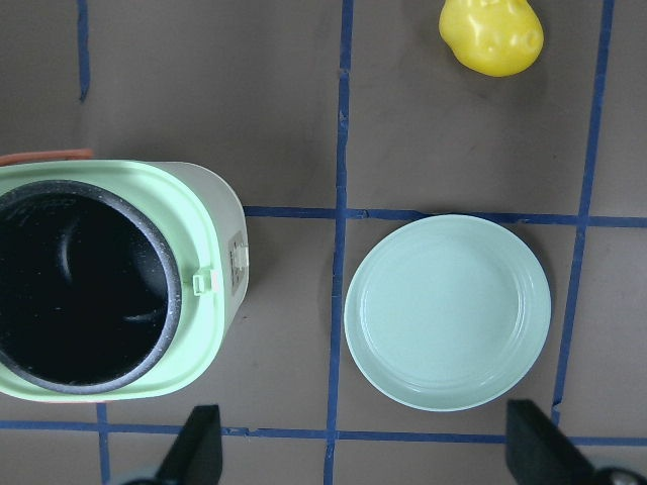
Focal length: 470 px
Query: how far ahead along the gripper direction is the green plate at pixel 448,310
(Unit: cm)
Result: Around 31.2 cm forward.
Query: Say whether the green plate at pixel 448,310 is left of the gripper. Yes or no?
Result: No.
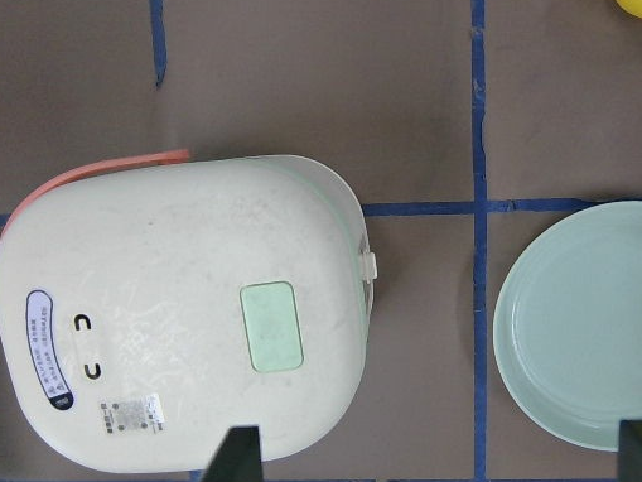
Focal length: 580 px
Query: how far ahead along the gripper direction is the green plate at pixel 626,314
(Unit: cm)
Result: Around 30.1 cm forward.
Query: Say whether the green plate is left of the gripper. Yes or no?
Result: No.
